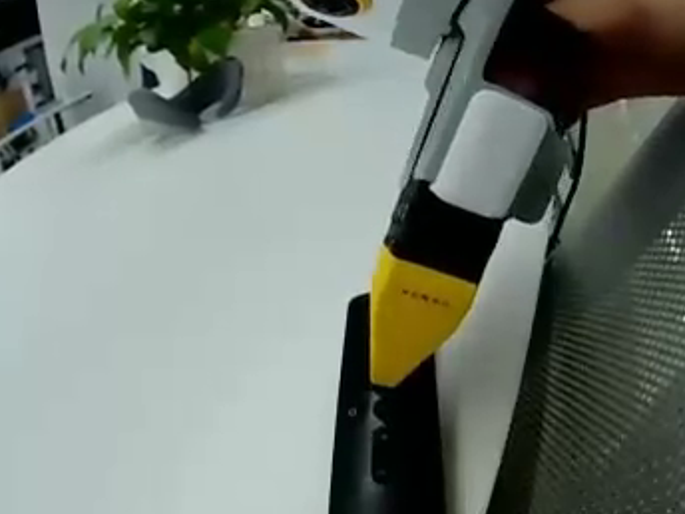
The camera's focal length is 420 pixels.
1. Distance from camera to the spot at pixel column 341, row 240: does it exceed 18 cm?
Yep.
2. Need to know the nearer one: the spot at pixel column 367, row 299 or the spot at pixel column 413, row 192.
The spot at pixel column 413, row 192.
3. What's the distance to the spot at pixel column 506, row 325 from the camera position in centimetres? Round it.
19 cm.
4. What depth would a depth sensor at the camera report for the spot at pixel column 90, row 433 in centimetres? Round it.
16 cm.
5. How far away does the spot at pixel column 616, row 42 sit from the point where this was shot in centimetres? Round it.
11 cm.
